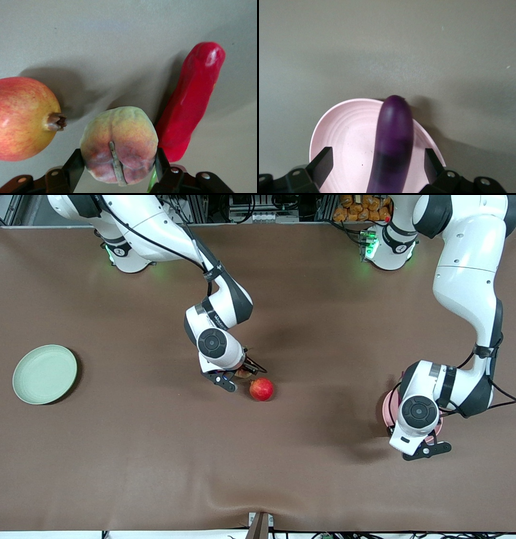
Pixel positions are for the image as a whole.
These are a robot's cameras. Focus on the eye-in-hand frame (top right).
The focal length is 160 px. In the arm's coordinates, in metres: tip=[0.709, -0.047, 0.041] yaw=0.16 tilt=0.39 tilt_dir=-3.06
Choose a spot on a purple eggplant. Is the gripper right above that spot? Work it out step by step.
Purple eggplant: at (393, 140)
Where the gripper would land: (378, 157)
Gap right in the picture: about 0.023 m
Gap up in the picture: about 0.025 m
Picture right, in the arm's axes = (cos(yaw), sin(yaw)) = (cos(0.16), sin(0.16)) = (0.987, 0.159)
Picture up, in the arm's axes = (-sin(yaw), cos(yaw)) = (-0.159, 0.987)
Move = gap right * picture right + gap up * picture up = 0.023 * (0.987, 0.159) + 0.025 * (-0.159, 0.987) = (0.019, 0.028) m
New position = tip + move = (0.709, -0.047) + (0.019, 0.028) = (0.728, -0.019) m
Distance to move = sqrt(0.019^2 + 0.028^2) = 0.034 m
Lined up (within 0.02 m)? 0.034 >= 0.02, so no
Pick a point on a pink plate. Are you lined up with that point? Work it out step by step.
Pink plate: at (347, 137)
Where the gripper would land: (378, 157)
Gap right in the picture: about -0.068 m
Gap up in the picture: about 0.004 m
Picture right, in the arm's axes = (cos(yaw), sin(yaw)) = (cos(0.16), sin(0.16)) = (0.987, 0.159)
Picture up, in the arm's axes = (-sin(yaw), cos(yaw)) = (-0.159, 0.987)
Move = gap right * picture right + gap up * picture up = -0.068 * (0.987, 0.159) + 0.004 * (-0.159, 0.987) = (-0.068, -0.007) m
New position = tip + move = (0.709, -0.047) + (-0.068, -0.007) = (0.641, -0.054) m
Distance to move = sqrt((-0.068)^2 + (-0.007)^2) = 0.068 m
Lined up (within 0.02 m)? 0.068 >= 0.02, so no
